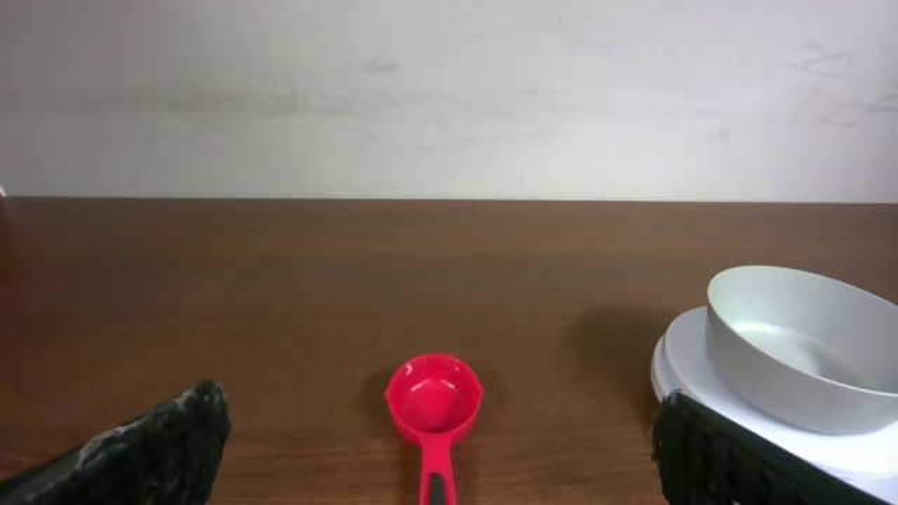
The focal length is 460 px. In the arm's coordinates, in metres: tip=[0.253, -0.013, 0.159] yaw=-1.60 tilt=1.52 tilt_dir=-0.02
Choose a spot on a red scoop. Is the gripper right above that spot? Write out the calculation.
Red scoop: at (437, 401)
Spot straight below the gripper: below the picture
Error right in the picture: about -0.007 m
Error up in the picture: about 0.150 m
Picture right, in the arm's axes = (cos(yaw), sin(yaw)) = (cos(-1.60), sin(-1.60)) = (-0.029, -1.000)
Picture up, in the arm's axes = (-sin(yaw), cos(yaw)) = (1.000, -0.029)
Move = error right * picture right + error up * picture up = -0.007 * (-0.029, -1.000) + 0.150 * (1.000, -0.029) = (0.150, 0.003) m
Target = tip + move = (0.253, -0.013) + (0.150, 0.003) = (0.403, -0.010) m
Distance to move = sqrt(0.150^2 + 0.003^2) = 0.150 m
Lined up (within 0.02 m)? 0.150 >= 0.02, so no
